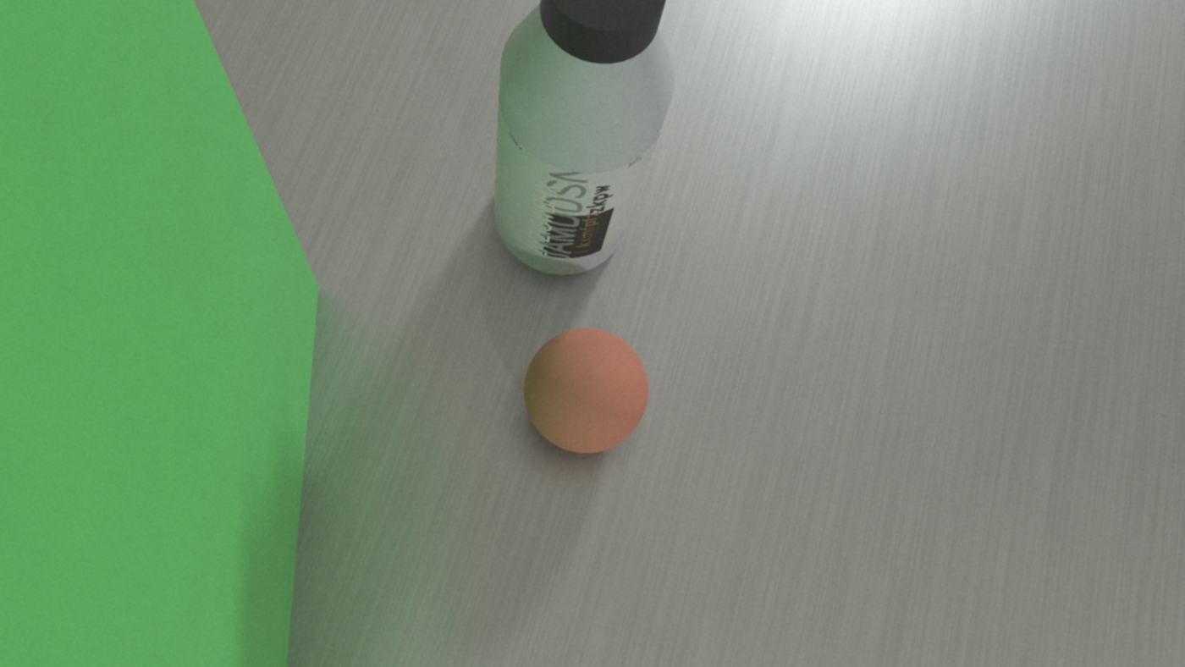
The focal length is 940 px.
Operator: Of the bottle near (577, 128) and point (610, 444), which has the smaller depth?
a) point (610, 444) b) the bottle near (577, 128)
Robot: b)
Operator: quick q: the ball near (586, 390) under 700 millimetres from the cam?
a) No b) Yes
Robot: b)
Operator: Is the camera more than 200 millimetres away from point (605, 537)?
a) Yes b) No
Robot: a)
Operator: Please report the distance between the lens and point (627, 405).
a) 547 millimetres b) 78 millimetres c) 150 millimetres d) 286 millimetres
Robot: d)
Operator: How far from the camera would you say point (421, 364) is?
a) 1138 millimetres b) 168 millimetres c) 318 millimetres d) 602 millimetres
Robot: c)
